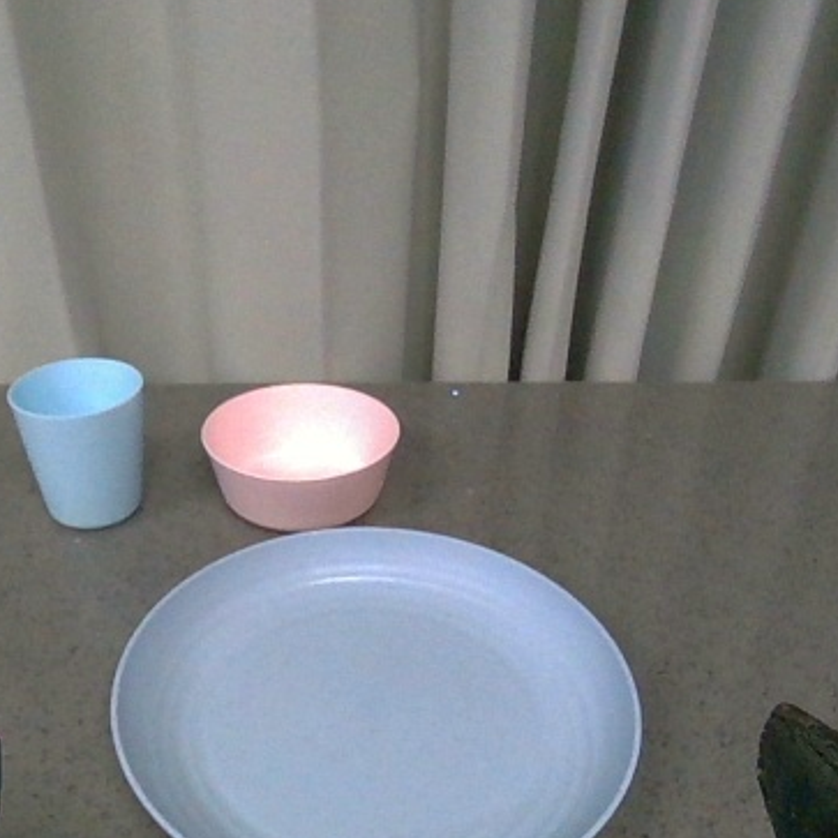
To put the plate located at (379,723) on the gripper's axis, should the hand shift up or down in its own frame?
Shift down.
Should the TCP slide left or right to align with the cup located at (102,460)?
Left, as far as I can tell.
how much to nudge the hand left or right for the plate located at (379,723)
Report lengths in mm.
It's 26 millimetres right.
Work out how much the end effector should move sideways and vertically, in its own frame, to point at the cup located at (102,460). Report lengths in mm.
Move 120 millimetres left and 155 millimetres down.
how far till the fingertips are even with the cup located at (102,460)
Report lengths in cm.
That'd be 38.7 centimetres.
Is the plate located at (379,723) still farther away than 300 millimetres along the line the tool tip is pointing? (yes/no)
No.
